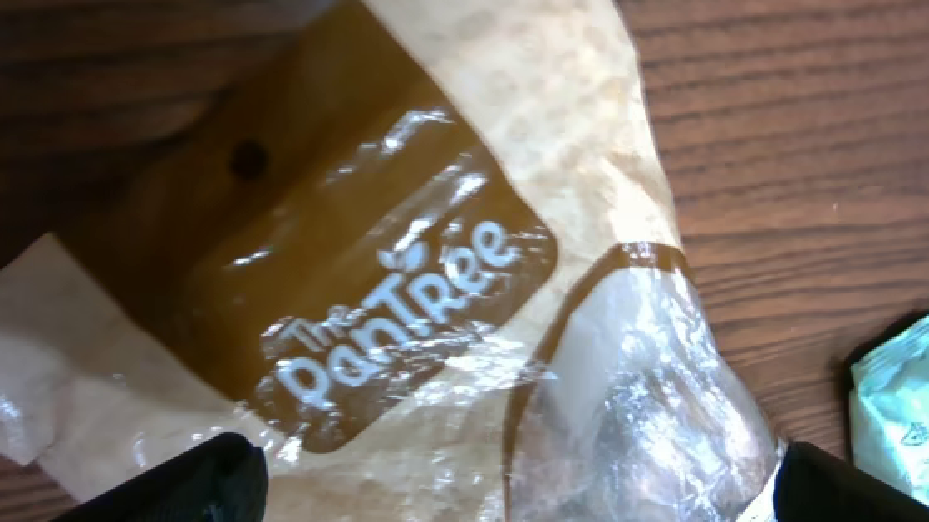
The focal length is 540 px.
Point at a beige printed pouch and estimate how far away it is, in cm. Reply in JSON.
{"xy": [376, 288], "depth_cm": 11.6}
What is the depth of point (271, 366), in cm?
11.4
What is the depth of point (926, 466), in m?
0.197
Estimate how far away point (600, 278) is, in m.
0.138
